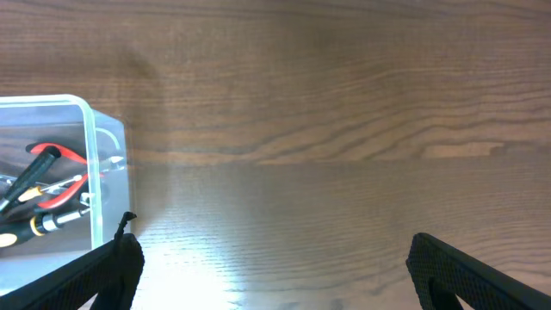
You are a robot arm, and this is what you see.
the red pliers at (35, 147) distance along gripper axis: 23.3 cm
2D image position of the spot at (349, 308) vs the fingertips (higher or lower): lower
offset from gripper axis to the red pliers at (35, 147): 28.8 cm left and 6.1 cm down
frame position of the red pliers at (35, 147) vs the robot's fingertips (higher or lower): higher
